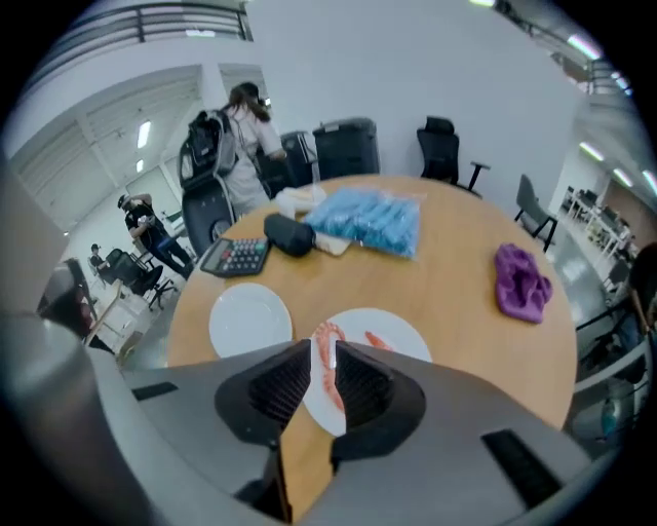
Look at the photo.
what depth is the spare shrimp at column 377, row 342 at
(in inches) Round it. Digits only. 7
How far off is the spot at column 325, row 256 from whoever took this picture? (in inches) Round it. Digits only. 12
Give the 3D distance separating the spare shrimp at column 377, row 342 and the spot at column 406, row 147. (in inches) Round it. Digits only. 83
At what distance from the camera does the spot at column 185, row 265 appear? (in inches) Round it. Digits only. 60
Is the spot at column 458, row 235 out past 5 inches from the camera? yes
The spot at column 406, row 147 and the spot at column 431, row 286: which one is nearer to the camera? spot at column 431, row 286
